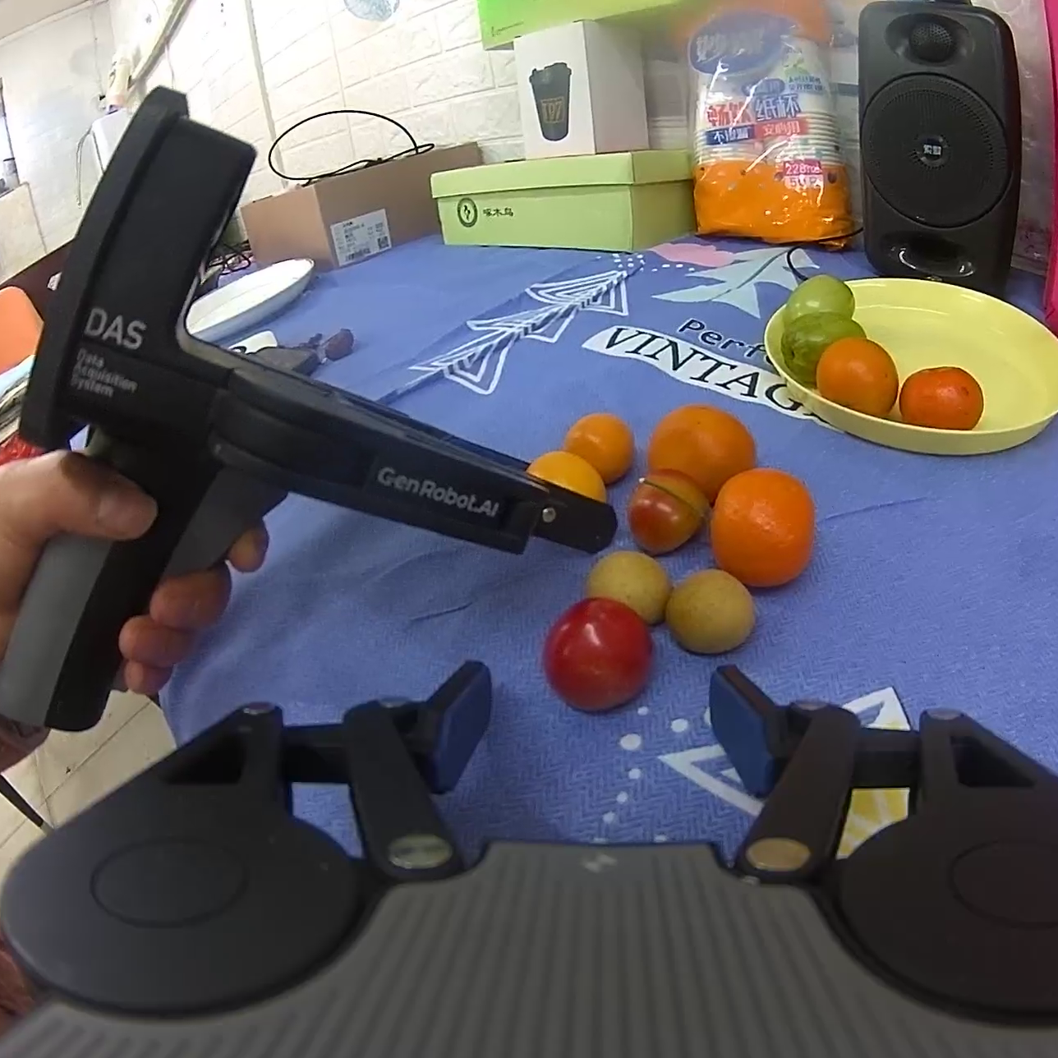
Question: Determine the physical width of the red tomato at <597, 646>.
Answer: 3.0 centimeters

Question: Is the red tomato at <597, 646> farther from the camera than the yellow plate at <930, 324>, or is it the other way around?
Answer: The yellow plate

